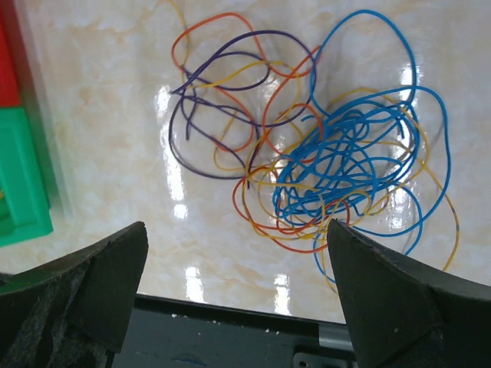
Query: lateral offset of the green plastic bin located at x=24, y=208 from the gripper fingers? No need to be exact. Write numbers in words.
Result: twenty centimetres left
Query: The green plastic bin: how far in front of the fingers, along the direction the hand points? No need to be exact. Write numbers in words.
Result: eight centimetres
